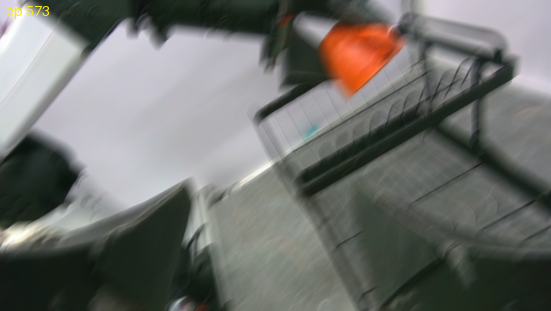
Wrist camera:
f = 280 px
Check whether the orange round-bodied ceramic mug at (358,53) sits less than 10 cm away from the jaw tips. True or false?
False

